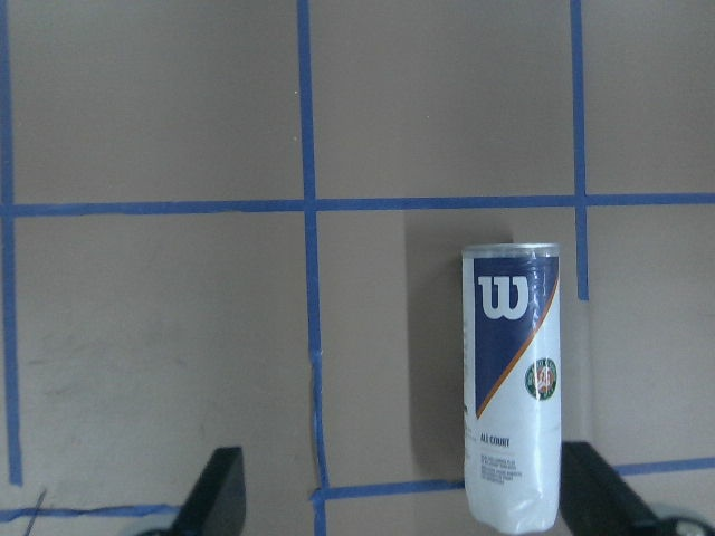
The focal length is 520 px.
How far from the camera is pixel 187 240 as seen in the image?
0.423 meters

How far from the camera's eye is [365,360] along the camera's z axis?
0.440 metres

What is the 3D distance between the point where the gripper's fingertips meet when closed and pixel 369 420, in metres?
0.290

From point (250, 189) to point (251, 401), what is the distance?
17.6cm

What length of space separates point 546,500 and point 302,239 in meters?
0.275

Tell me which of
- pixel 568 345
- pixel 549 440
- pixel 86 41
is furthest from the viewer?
pixel 568 345

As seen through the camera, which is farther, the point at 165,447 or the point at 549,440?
the point at 165,447

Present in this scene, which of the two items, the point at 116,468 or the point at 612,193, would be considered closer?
the point at 116,468

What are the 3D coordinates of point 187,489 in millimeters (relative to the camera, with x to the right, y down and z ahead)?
(-142, 182, 427)

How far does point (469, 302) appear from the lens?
400mm

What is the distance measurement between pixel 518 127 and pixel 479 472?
0.287 metres

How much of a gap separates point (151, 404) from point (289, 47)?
315 millimetres

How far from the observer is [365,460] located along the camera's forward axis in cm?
44.2

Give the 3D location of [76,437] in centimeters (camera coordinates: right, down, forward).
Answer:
(-22.7, 13.5, 41.7)

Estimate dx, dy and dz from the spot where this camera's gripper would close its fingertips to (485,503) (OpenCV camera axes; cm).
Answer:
(8.3, 11.8, 23.0)

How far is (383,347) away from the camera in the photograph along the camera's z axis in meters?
0.442

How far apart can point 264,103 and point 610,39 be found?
1.011ft

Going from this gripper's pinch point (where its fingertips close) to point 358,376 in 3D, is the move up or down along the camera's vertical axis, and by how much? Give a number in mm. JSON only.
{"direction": "down", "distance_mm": 33}

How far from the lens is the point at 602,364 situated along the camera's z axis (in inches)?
18.20

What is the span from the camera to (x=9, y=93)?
15.97 inches

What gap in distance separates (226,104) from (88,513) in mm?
351

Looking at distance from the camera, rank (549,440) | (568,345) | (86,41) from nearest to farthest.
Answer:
1. (549,440)
2. (86,41)
3. (568,345)

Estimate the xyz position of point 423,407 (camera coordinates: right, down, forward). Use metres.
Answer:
(0.056, 0.118, 0.447)

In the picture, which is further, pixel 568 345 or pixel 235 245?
pixel 568 345

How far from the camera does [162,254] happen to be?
0.421 meters

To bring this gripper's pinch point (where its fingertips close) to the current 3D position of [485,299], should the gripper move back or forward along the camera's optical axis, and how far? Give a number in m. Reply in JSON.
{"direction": "forward", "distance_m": 0.229}

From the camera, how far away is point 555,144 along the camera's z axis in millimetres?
453
